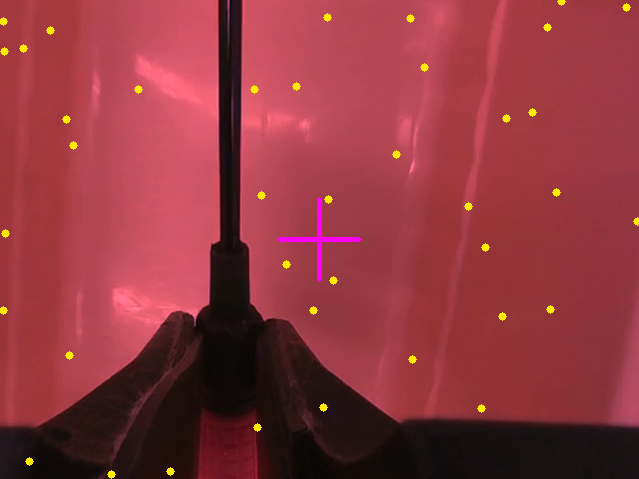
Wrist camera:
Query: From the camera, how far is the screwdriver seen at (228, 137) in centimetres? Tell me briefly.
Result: The depth is 13.0 cm.
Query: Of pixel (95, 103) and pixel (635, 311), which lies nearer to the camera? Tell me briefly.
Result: Looks like pixel (95, 103).
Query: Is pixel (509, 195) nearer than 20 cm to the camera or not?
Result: nope
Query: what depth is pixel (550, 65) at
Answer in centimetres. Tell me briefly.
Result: 26.8 cm.
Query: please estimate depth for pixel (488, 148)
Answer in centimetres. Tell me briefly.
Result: Depth: 27.1 cm.
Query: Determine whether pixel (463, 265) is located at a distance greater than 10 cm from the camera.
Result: yep
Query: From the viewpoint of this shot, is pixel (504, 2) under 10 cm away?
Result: nope
